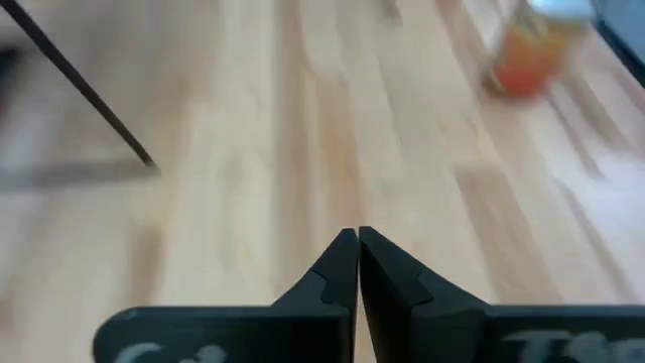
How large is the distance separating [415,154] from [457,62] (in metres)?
0.150

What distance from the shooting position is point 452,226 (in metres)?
0.282

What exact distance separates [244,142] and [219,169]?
3.9 cm

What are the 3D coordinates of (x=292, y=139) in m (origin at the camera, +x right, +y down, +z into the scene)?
(-0.034, -0.047, 0.337)

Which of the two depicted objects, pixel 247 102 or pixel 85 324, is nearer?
pixel 85 324

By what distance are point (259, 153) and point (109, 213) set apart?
14.9 centimetres

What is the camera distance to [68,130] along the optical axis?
1.161 ft

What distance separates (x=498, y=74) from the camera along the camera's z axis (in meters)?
0.335

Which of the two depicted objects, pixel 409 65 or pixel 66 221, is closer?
pixel 66 221

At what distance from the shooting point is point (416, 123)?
0.342 meters

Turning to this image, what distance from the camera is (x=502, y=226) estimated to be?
28.1 centimetres

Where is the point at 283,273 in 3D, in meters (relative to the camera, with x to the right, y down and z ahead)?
(-0.034, 0.072, 0.267)

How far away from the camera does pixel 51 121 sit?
1.184ft

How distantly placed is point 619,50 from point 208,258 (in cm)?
51.6

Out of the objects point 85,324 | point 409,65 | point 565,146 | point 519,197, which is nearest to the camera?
point 85,324

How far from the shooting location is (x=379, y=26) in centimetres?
42.5

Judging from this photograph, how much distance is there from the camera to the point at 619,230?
275 mm
